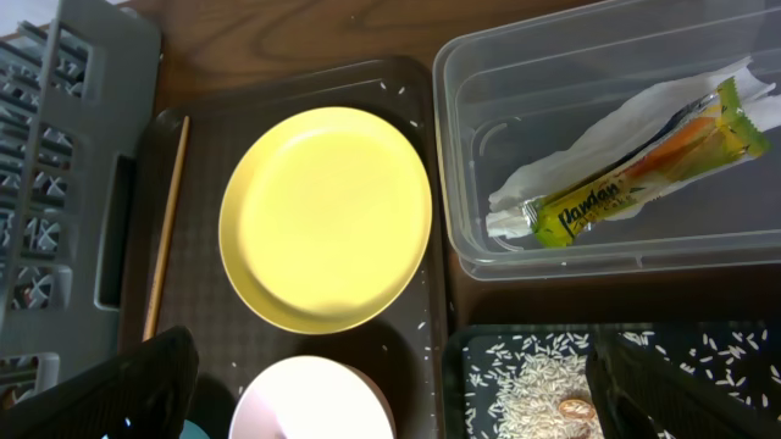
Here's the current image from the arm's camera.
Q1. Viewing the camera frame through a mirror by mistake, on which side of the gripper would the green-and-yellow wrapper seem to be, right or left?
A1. left

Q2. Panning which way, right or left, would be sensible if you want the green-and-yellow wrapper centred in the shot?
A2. right

